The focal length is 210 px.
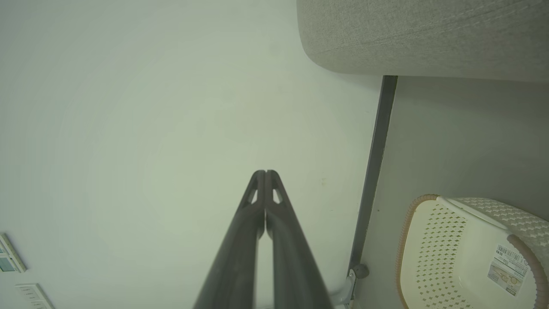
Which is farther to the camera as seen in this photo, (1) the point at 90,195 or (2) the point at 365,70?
(1) the point at 90,195

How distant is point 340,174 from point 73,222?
2.833 feet

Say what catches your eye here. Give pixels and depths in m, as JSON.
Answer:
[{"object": "basket", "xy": [411, 240], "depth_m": 0.441}]

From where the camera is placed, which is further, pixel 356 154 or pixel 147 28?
pixel 356 154

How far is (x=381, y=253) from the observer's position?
0.731m

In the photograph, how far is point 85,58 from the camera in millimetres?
461

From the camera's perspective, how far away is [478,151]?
0.396 meters

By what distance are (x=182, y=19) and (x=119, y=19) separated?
136 millimetres

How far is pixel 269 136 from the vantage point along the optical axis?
62.0 cm

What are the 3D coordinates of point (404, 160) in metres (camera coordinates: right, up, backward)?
(0.375, 0.026, -0.593)

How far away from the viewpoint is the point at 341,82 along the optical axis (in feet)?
1.907

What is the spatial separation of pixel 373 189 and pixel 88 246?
39.05 inches

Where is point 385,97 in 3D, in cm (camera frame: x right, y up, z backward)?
(32.9, 21.4, -60.9)

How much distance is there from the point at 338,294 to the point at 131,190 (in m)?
0.926

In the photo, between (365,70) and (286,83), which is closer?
(365,70)

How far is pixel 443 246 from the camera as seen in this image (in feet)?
1.471

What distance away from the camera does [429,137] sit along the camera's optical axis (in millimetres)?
505

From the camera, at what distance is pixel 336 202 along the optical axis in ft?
2.491
